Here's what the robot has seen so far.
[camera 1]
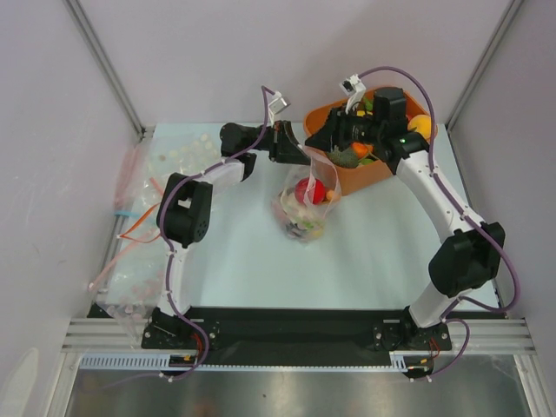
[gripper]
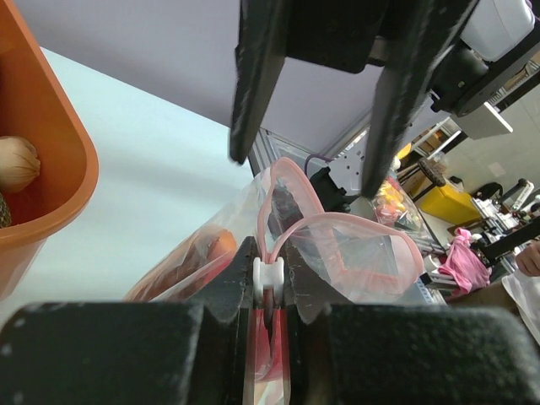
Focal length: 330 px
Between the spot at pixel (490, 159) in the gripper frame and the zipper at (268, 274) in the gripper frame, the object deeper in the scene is the spot at pixel (490, 159) in the gripper frame.
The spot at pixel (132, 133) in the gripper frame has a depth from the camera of 53.3 cm.
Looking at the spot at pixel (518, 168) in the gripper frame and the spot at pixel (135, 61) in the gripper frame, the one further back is the spot at pixel (518, 168) in the gripper frame.
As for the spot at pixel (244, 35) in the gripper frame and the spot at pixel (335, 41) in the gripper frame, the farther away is the spot at pixel (335, 41) in the gripper frame.
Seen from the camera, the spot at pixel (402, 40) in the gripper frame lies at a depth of 10.8 cm.
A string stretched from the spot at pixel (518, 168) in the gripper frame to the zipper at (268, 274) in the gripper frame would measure 485.5 cm.
